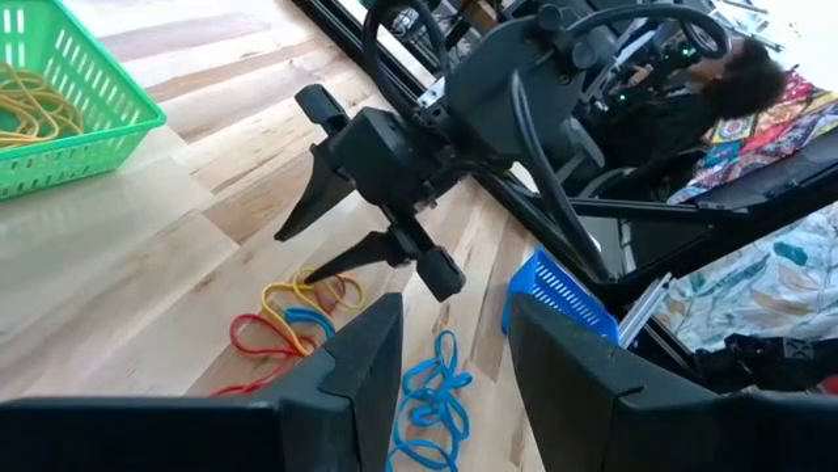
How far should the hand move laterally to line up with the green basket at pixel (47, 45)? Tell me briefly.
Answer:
About 261 mm to the left.
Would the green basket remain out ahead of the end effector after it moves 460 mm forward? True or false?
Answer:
False.
